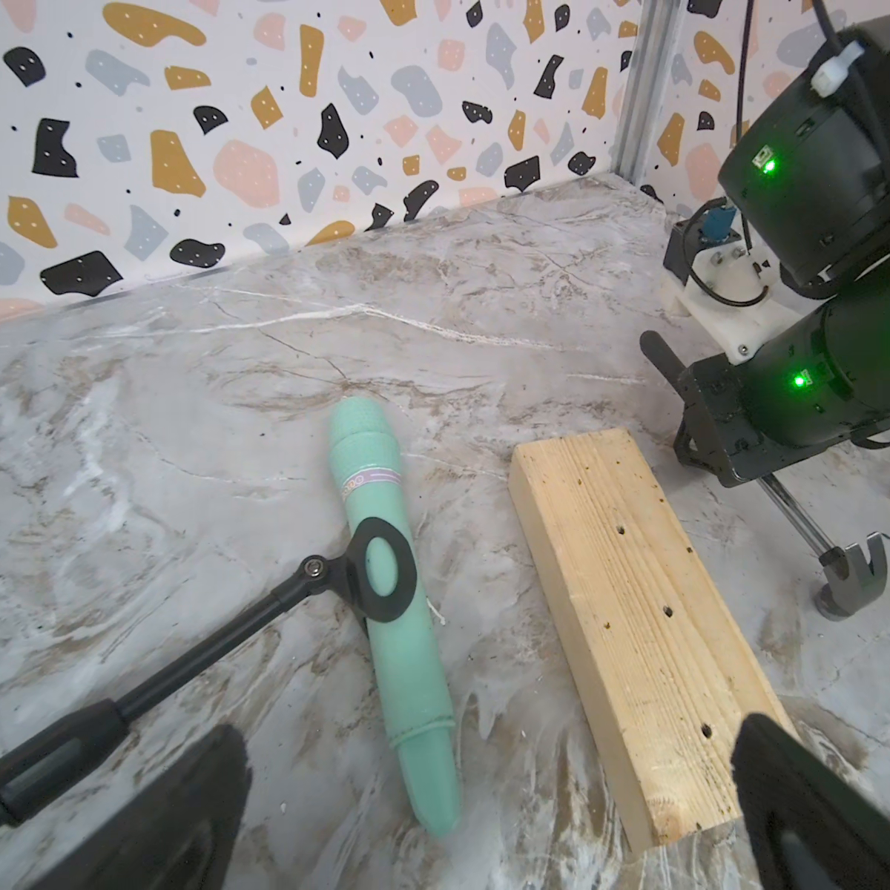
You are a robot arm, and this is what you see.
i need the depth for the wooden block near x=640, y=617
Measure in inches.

In this image, the depth of the wooden block near x=640, y=617 is roughly 9.8 inches.

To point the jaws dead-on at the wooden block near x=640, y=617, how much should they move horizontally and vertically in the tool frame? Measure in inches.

Aligning the claw with the wooden block near x=640, y=617 in the gripper's frame takes 3.0 inches right and 3.5 inches down.

